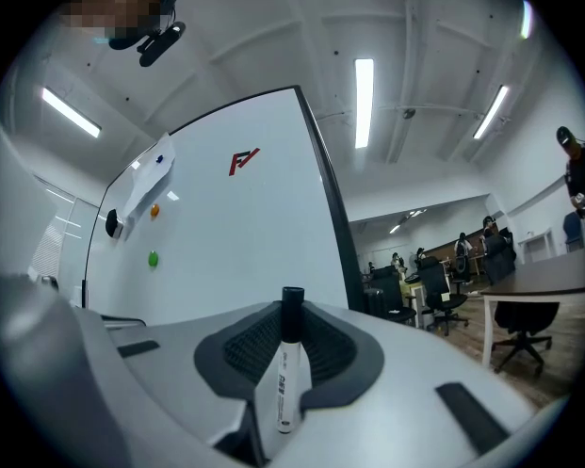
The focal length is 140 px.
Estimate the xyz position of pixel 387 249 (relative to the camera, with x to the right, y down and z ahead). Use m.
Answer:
(2.619, 0.426, 3.503)

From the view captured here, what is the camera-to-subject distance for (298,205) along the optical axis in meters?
0.20

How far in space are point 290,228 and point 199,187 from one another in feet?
0.69

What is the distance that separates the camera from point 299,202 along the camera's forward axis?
203 millimetres

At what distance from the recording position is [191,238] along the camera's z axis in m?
0.21

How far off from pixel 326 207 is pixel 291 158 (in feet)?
0.37

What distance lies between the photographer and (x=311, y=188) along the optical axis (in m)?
0.21

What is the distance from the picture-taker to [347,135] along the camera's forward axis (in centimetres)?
243.1

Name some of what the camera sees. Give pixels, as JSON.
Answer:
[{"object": "whiteboard marker", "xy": [285, 377]}]

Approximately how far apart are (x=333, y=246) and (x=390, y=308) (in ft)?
9.58

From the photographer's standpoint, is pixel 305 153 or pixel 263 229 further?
pixel 305 153

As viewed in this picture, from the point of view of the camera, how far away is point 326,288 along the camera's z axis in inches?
6.43

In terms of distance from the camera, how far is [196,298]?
182 mm

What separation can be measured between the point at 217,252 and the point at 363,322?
202 millimetres

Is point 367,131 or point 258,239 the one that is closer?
point 258,239

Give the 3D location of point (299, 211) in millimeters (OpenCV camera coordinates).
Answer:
(9, -32, 198)

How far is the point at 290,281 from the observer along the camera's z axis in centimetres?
17.2

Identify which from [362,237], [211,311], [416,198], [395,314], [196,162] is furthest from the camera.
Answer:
[362,237]
